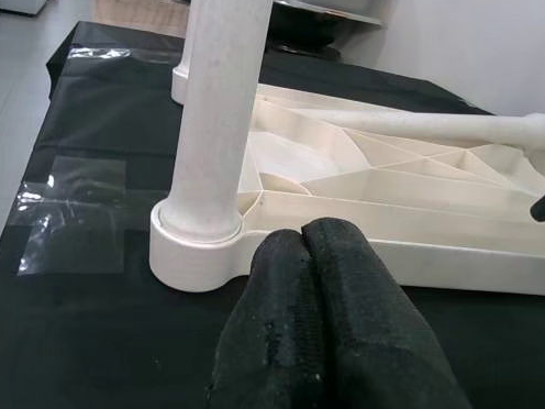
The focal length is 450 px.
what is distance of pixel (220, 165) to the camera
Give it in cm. 22.3 cm
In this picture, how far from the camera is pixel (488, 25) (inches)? 34.4 in
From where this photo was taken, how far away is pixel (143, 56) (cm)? 63.8 cm
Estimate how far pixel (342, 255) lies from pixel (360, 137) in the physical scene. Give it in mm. 378 mm
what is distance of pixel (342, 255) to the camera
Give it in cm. 7.6 cm
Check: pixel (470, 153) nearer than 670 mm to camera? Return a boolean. true
